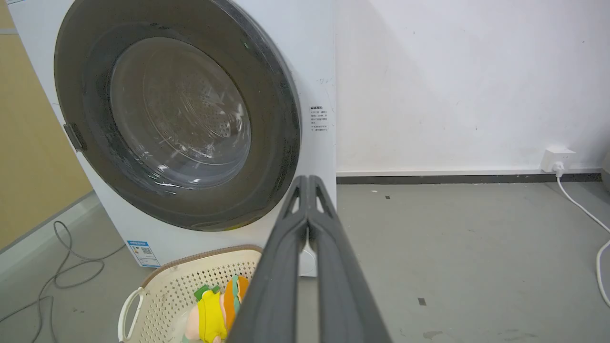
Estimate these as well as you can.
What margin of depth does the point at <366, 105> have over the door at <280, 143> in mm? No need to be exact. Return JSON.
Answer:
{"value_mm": 498}
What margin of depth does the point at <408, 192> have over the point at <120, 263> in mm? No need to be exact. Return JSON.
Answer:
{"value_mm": 215}
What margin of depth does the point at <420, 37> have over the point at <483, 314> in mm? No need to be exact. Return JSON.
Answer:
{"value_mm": 241}
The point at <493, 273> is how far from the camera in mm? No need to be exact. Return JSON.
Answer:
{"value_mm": 629}
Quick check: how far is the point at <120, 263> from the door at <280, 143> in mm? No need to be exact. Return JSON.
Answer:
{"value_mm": 785}
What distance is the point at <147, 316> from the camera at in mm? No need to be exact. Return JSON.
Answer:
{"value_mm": 493}
